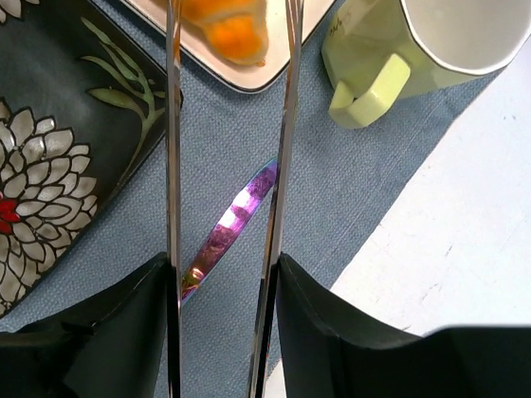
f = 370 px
Working rightmost-first in the camera view, which should be grasped before the other, the croissant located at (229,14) or the light green mug?
Answer: The light green mug.
Dragging the mouse pointer from the croissant to the light green mug in this image, which way would it move, right or left?
Answer: Right.
